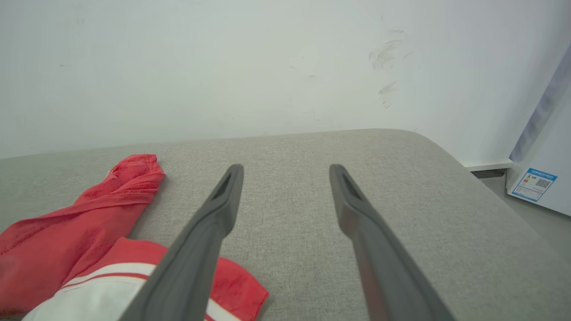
Looking at the surface at (320, 191) and the surface at (503, 54), the one further back is the surface at (503, 54).
The distance from the camera to the surface at (458, 83) minus the distance to the surface at (487, 301) comes out to 41 centimetres.
The z-distance from the camera to the surface at (448, 174) is 32 centimetres.
For the surface at (187, 159) versus the surface at (130, 188), closer to the camera is the surface at (130, 188).
The surface at (187, 159) lies at a distance from the surface at (503, 54) of about 83 centimetres.
